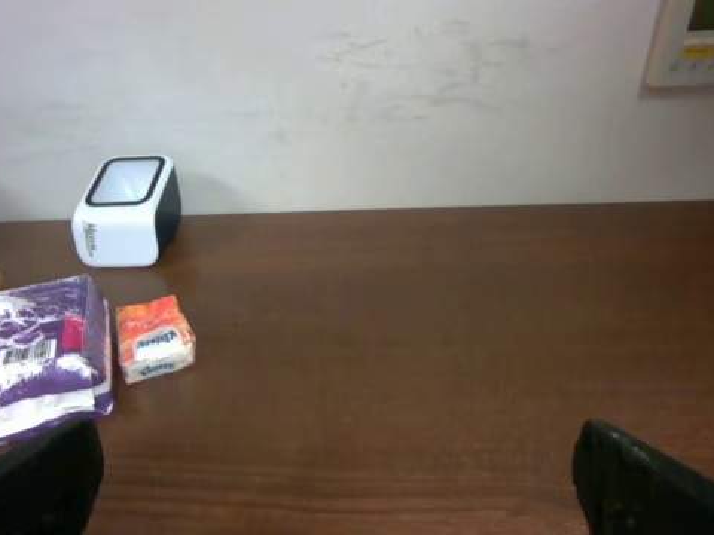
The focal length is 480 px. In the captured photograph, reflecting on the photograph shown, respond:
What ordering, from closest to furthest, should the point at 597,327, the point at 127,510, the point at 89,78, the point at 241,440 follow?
the point at 127,510 → the point at 241,440 → the point at 597,327 → the point at 89,78

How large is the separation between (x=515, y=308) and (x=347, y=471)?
22.0cm

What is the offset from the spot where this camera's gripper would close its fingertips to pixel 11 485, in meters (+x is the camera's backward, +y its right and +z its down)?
(0.027, -0.046, -0.003)

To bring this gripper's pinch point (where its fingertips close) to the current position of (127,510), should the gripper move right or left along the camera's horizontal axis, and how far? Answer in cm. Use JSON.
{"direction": "left", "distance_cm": 12.5}

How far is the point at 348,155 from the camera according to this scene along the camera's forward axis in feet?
1.960

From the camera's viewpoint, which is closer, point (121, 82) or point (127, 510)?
point (127, 510)

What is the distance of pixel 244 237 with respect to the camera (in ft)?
1.860

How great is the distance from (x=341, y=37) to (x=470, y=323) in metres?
0.347

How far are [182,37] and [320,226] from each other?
10.41 inches

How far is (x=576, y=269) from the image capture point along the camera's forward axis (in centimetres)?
48.3

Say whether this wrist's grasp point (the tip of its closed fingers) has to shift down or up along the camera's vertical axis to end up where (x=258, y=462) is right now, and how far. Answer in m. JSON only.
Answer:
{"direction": "down", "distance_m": 0.085}

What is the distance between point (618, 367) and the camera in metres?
0.360

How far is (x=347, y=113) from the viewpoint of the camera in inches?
22.60

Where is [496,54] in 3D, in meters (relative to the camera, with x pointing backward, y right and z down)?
(-0.546, 0.156, -0.240)

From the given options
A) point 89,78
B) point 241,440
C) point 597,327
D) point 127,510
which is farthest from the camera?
point 89,78

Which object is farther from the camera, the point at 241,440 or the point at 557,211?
the point at 557,211

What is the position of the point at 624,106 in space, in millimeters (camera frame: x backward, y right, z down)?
(-574, 312, -189)

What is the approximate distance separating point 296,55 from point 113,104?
0.229 metres

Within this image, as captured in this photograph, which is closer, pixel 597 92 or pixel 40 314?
pixel 40 314

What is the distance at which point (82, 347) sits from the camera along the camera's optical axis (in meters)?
0.312

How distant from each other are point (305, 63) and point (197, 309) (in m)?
0.307

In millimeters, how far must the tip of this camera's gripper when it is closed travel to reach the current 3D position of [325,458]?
217

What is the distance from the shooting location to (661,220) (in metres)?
0.577

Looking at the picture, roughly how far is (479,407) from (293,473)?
0.428 ft

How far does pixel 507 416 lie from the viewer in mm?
321

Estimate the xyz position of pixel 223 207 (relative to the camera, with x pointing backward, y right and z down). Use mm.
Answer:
(-626, -175, -79)

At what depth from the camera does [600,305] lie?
0.430m
